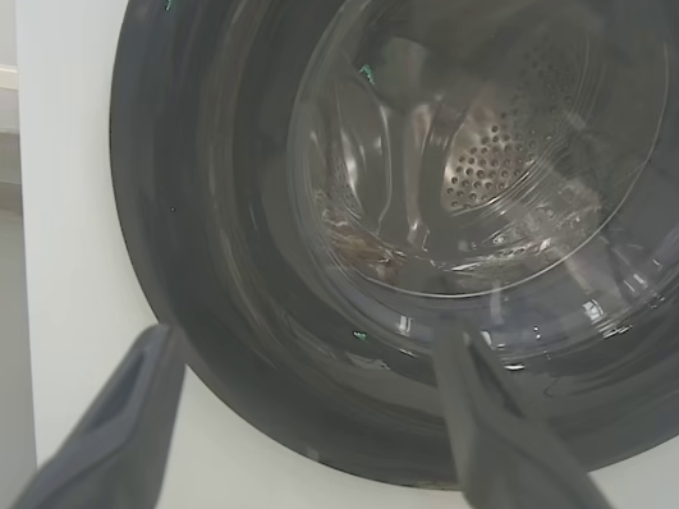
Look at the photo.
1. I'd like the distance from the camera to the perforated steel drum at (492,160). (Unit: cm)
About 43.7 centimetres
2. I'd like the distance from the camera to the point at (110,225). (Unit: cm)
About 37.2 centimetres
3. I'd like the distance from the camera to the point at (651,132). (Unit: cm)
About 42.1 centimetres
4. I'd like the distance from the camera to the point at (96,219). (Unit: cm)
About 37.0 centimetres
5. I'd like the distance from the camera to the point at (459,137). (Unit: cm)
About 42.4 centimetres
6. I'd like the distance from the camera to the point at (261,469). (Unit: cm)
About 47.7 centimetres
